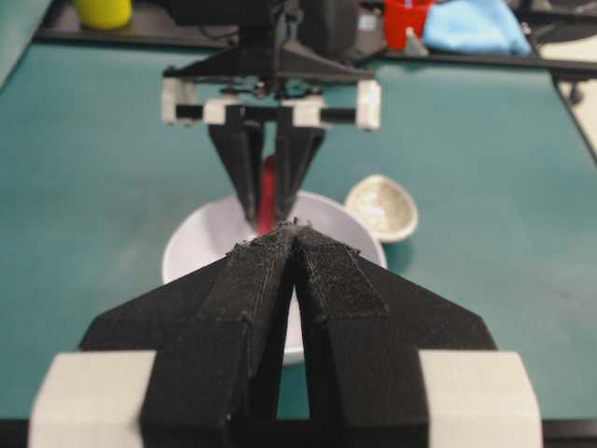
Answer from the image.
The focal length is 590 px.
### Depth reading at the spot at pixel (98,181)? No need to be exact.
0.27m

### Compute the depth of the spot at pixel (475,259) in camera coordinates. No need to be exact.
0.25m

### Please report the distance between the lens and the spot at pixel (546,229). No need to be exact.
0.26m

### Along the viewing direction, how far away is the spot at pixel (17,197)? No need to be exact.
0.26m

